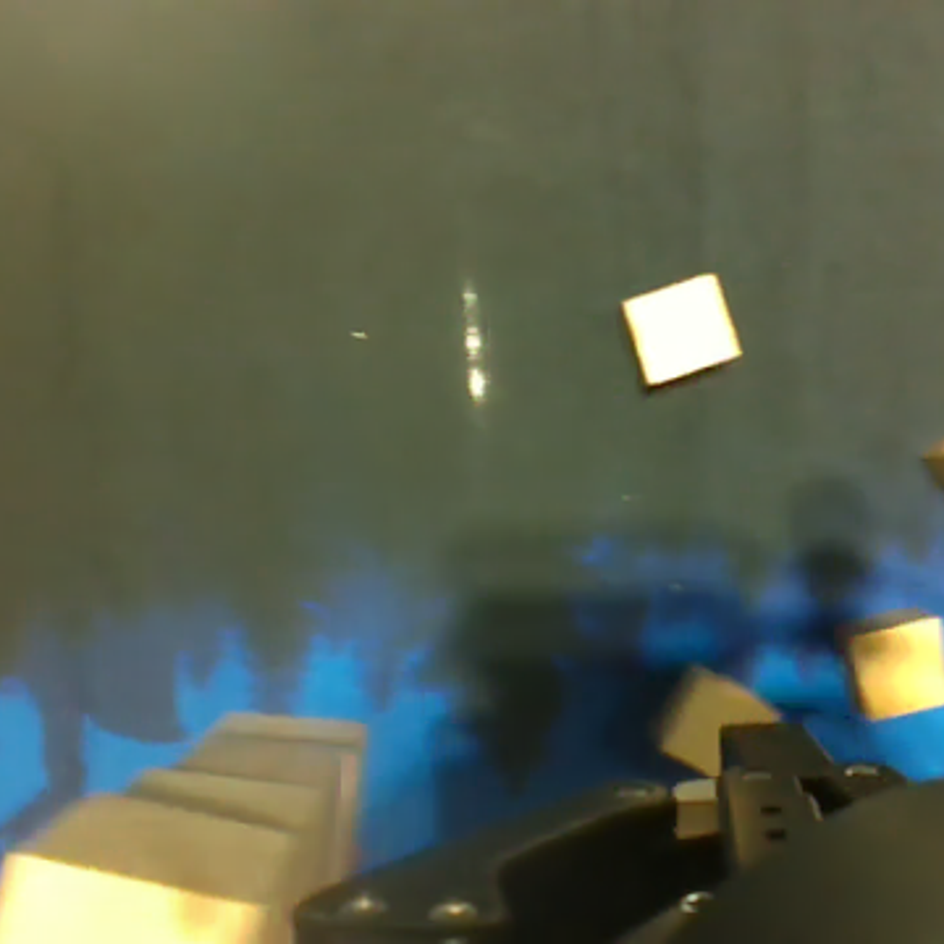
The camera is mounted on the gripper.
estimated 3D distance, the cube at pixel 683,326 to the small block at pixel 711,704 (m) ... 0.129
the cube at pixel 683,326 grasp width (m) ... 0.033
